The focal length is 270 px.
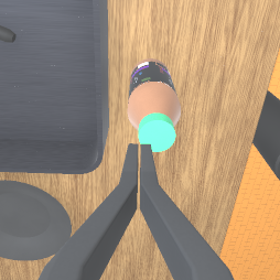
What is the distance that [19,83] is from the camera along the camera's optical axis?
1.131 ft

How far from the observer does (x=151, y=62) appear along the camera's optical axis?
1.032 ft

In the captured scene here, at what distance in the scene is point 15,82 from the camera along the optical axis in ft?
1.13

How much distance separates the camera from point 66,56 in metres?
0.33

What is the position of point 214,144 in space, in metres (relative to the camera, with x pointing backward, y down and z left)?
(-0.399, 0.006, -0.111)

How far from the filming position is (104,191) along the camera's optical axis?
0.45m

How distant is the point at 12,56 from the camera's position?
326 mm

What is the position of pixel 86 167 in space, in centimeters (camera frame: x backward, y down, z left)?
(-33.8, 3.3, 6.7)

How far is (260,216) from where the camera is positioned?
170.4 centimetres

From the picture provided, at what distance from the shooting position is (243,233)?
1.78 m

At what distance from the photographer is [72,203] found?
1.506ft

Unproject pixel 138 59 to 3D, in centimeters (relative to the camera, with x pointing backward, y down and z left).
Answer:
(-33.1, -10.4, 0.3)
